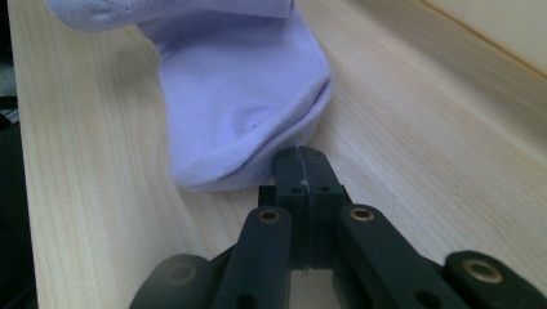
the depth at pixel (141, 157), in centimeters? around 14 cm
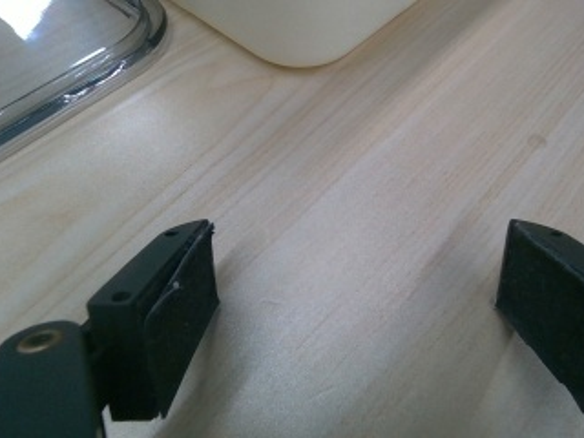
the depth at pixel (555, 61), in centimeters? around 15 cm
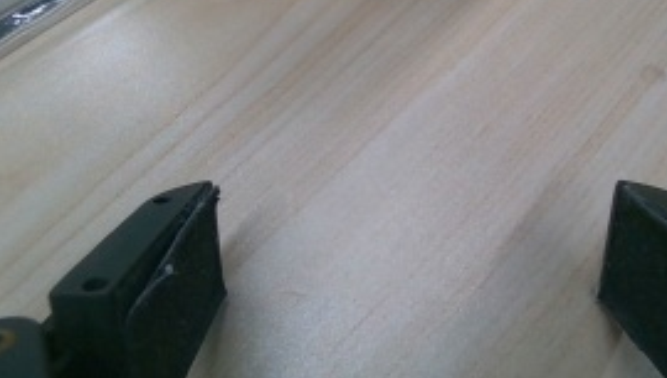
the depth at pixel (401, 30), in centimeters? around 14 cm
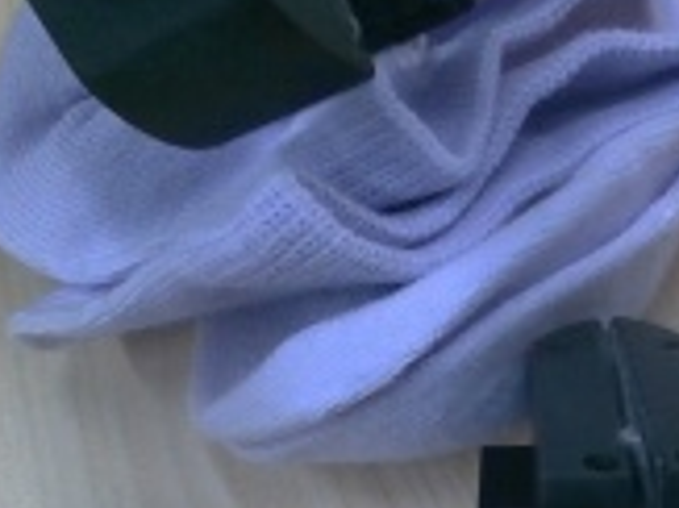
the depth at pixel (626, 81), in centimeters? around 10 cm
